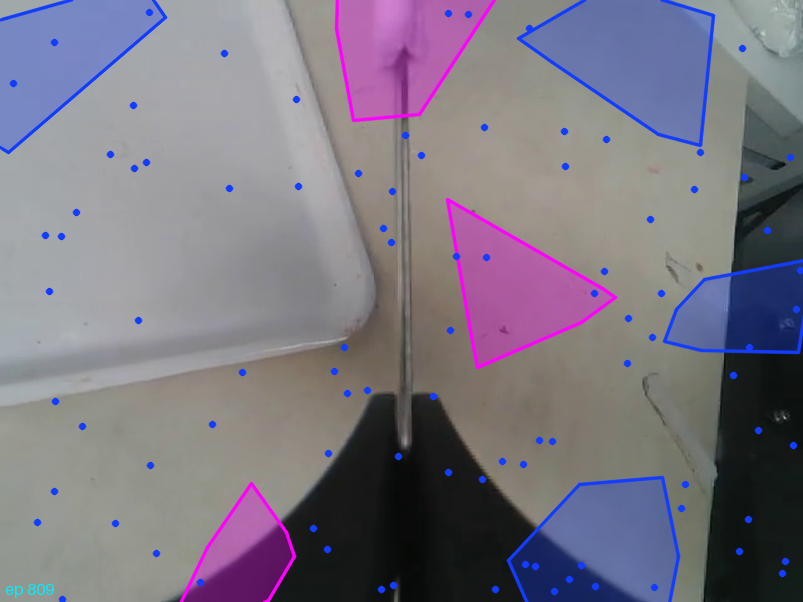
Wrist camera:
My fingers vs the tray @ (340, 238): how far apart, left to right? 3.0 cm left.
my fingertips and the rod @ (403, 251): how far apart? 19.5 cm in a straight line.
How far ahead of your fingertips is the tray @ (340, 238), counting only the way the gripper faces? Estimated 17.6 cm.
